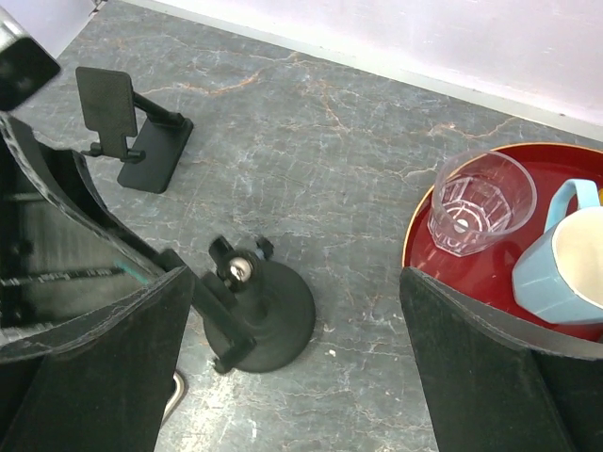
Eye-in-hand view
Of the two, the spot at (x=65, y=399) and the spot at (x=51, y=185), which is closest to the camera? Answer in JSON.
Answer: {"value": "spot at (x=65, y=399)"}
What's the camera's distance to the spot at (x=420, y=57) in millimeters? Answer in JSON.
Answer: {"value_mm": 481}
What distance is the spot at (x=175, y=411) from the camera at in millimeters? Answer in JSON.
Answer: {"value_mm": 373}
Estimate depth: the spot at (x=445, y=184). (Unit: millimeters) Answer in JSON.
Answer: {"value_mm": 368}
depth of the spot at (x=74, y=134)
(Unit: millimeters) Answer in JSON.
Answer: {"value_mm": 532}
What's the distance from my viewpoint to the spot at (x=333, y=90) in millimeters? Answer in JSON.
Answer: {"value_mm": 497}
